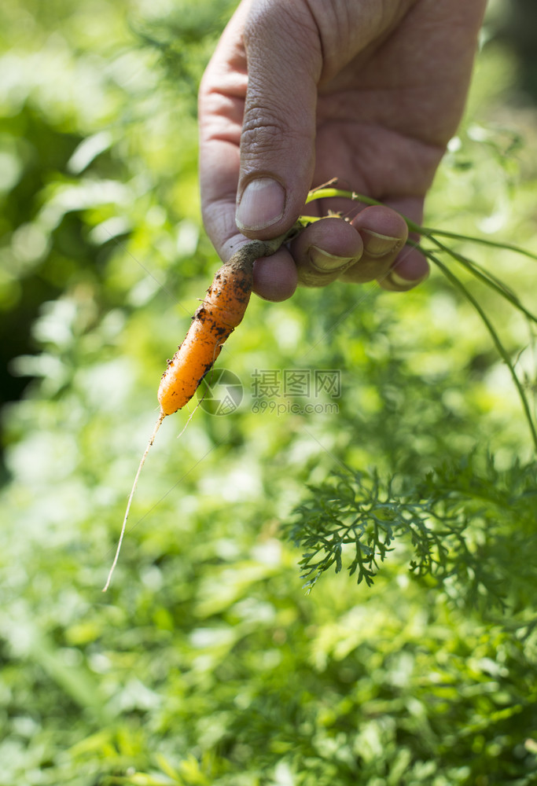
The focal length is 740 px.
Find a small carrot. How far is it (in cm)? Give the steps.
Position in the image: (206, 340)
Edges: (105, 589), (294, 227)
Span in pixels = √((294 - 105)² + (589 - 227)²) = 408 px
Actual span ≈ 11.2 cm
Depth = focal length × actual span / span in pixels = 740 × 11.2 / 408 = 20.3 cm
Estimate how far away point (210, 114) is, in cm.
25.1
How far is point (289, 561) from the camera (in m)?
0.269
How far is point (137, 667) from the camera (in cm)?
28.0
